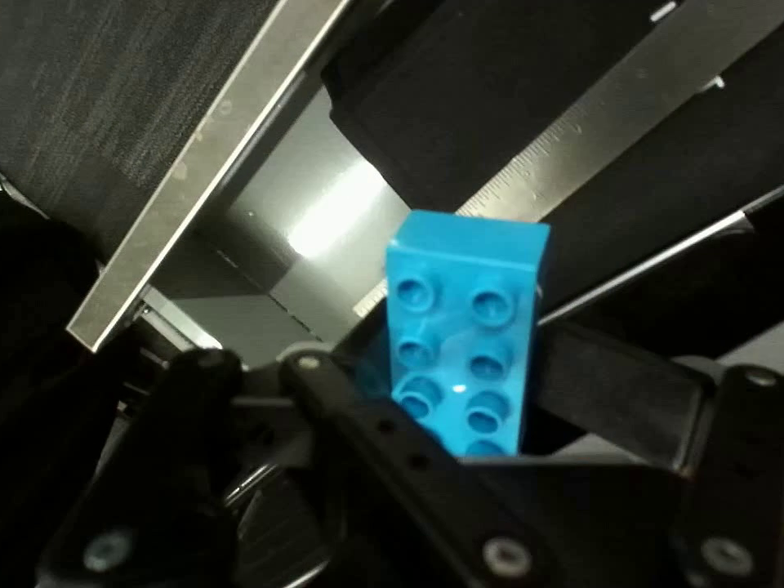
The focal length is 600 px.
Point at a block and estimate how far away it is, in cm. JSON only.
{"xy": [464, 343], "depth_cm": 13.2}
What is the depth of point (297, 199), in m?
0.301
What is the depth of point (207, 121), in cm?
21.8
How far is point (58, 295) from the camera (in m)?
1.291
